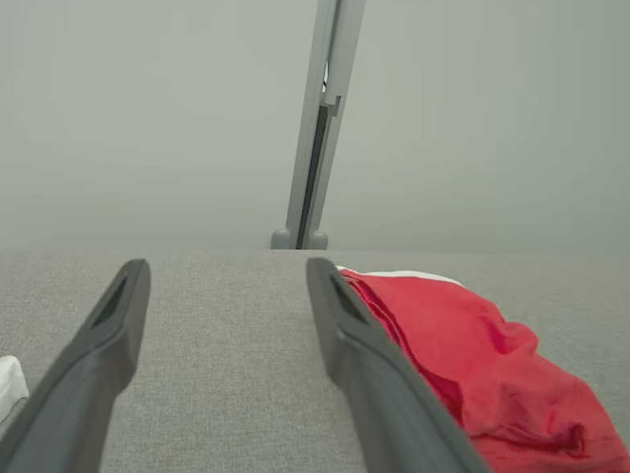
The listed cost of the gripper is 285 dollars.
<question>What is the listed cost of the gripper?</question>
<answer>285 dollars</answer>
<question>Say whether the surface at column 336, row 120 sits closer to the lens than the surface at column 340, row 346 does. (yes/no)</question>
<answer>No</answer>
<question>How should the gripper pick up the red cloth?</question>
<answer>Pinch a raised fold of the fabric gently between the fingers and lift it slowly so it doesn't slip or drag.</answer>
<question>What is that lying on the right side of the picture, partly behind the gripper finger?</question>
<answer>It looks like a crumpled piece of red fabric, possibly a garment, with a bit of white along its top edge.</answer>
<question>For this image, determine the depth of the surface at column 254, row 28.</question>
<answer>25.0 in</answer>
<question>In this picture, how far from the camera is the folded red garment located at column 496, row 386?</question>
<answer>9.3 in</answer>
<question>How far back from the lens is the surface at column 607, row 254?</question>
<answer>40.7 in</answer>
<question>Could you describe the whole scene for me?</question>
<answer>Two dark grey gripper fingers reach over a flat grey surface that looks like woven fabric. A crumpled red cloth lies on the right, and a bit of something white shows at the left edge. Behind the surface is a plain pale backdrop with a grey metal-looking post standing in front of it.</answer>
